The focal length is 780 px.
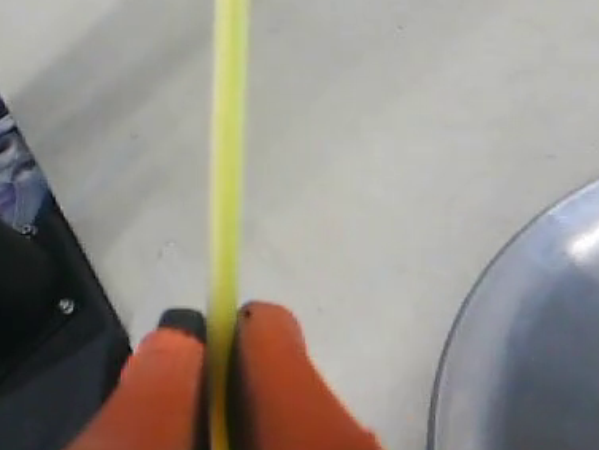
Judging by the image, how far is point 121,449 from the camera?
0.078m

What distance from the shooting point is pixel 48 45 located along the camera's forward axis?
638 mm

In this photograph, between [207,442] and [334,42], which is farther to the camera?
[334,42]

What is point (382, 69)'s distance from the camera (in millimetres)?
465

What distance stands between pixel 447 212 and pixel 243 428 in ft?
1.060

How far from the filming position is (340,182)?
440mm

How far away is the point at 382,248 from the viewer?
0.409 metres

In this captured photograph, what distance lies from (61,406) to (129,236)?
112 mm

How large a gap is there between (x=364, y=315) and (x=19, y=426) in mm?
203

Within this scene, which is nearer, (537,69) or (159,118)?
(537,69)

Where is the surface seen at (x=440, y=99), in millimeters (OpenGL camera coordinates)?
(78, 70, -438)

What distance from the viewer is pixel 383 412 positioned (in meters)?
0.368

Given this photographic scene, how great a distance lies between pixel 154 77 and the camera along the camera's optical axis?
21.85 inches

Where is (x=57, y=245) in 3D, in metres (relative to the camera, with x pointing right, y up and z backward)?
(-0.155, -0.014, -0.495)

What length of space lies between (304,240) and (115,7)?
1.005 feet

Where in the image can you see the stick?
[232, 48]

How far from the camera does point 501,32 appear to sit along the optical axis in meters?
0.441

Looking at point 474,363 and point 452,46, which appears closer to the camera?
point 474,363
